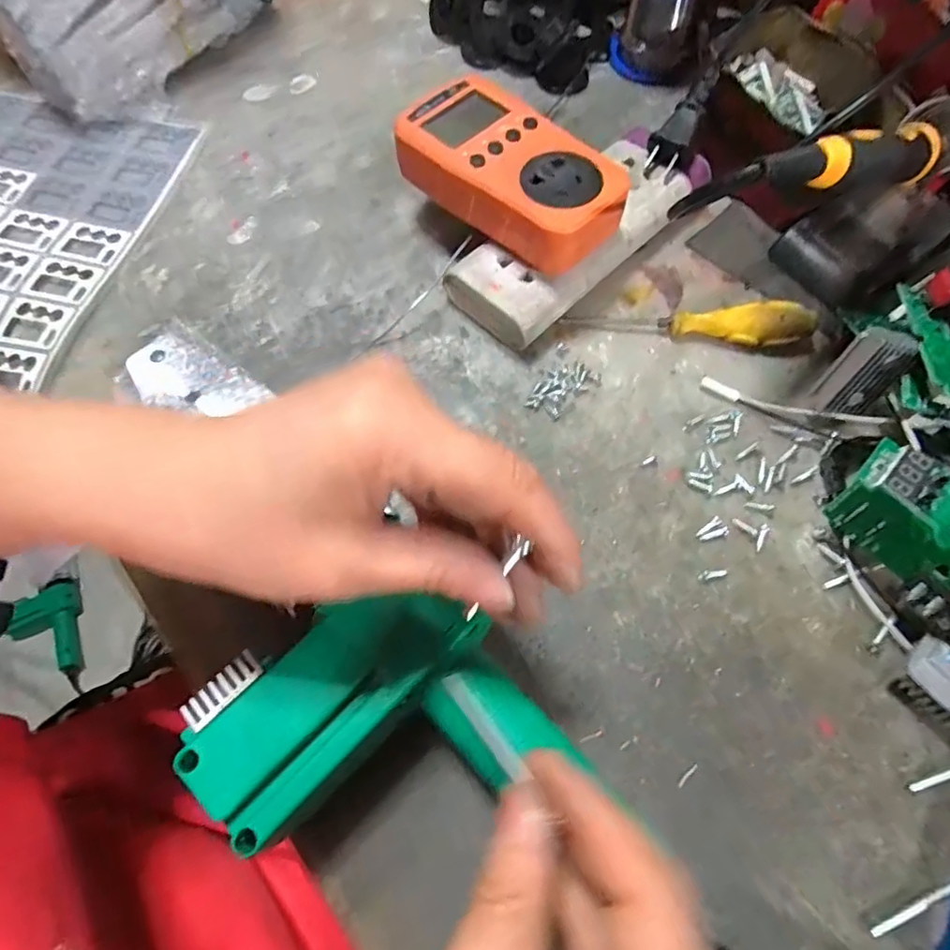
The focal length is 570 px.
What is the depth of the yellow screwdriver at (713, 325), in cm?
32.5
